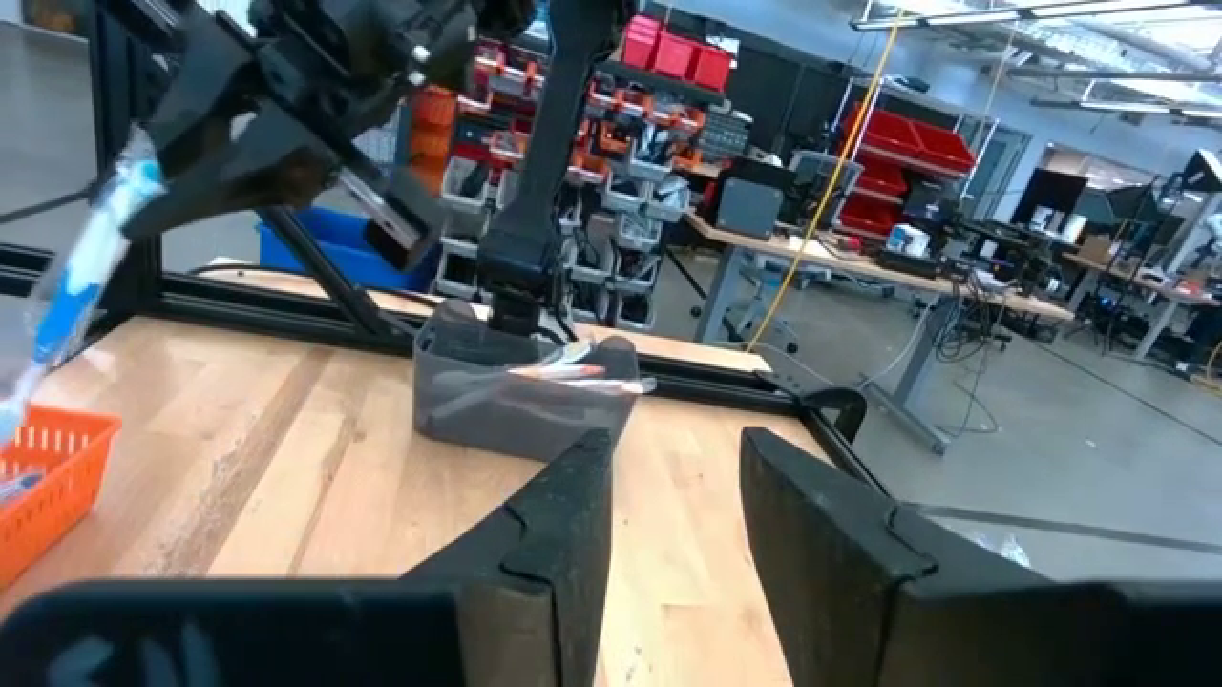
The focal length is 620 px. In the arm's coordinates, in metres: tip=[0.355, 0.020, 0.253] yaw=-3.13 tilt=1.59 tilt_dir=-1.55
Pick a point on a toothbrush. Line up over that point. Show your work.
Toothbrush: pixel (92, 247)
Going straight down, the gripper lands: below the image
Offset right in the image ~ -0.208 m
Offset up in the image ~ 0.135 m
Image right, in the arm's axes = (cos(yaw), sin(yaw)) = (cos(-3.13), sin(-3.13)) = (-1.000, -0.012)
Image up, in the arm's axes = (-sin(yaw), cos(yaw)) = (0.012, -1.000)
Move = offset right * image right + offset up * image up = -0.208 * (-1.000, -0.012) + 0.135 * (0.012, -1.000) = (0.210, -0.133) m
Goal = tip + move = (0.355, 0.020) + (0.210, -0.133) = (0.565, -0.113) m
Distance to move = sqrt(0.210**2 + (-0.133)**2) = 0.249 m
Already lined up (within 0.02 m)? 0.249 >= 0.02, so no
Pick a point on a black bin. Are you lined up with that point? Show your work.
Black bin: pixel (512, 395)
Going straight down, the gripper lands: below the image
Offset right in the image ~ -0.061 m
Offset up in the image ~ 0.381 m
Image right, in the arm's axes = (cos(yaw), sin(yaw)) = (cos(-3.13), sin(-3.13)) = (-1.000, -0.012)
Image up, in the arm's axes = (-sin(yaw), cos(yaw)) = (0.012, -1.000)
Move = offset right * image right + offset up * image up = -0.061 * (-1.000, -0.012) + 0.381 * (0.012, -1.000) = (0.066, -0.380) m
Goal = tip + move = (0.355, 0.020) + (0.066, -0.380) = (0.421, -0.360) m
Distance to move = sqrt(0.066**2 + (-0.380)**2) = 0.386 m
Lined up (within 0.02 m)? 0.386 >= 0.02, so no
